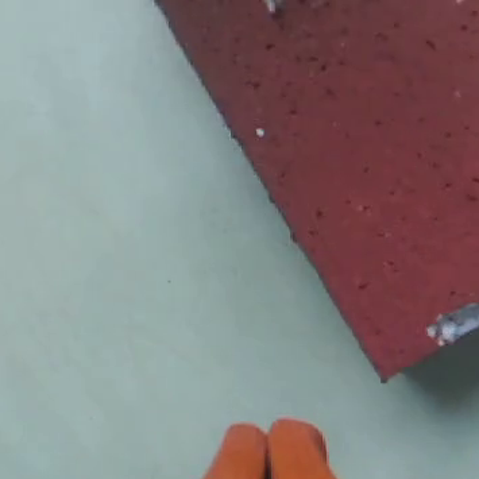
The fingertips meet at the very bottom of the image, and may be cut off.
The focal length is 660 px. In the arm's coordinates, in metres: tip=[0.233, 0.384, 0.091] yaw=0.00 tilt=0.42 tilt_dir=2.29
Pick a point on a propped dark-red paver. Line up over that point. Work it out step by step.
Propped dark-red paver: pixel (454, 151)
Where the gripper would land: (350, 381)
Gap right in the image ~ 0.030 m
Gap up in the image ~ 0.066 m
Image right, in the arm's axes = (cos(yaw), sin(yaw)) = (cos(0.00), sin(0.00)) = (1.000, 0.000)
Image up, in the arm's axes = (-sin(yaw), cos(yaw)) = (0.000, 1.000)
Move = gap right * image right + gap up * image up = 0.030 * (1.000, 0.000) + 0.066 * (0.000, 1.000) = (0.030, 0.066) m
Target = tip + move = (0.233, 0.384) + (0.030, 0.066) = (0.263, 0.450) m
Distance to move = sqrt(0.030**2 + 0.066**2) = 0.072 m
Lined up to begin with (within 0.02 m)? 0.072 >= 0.02, so no
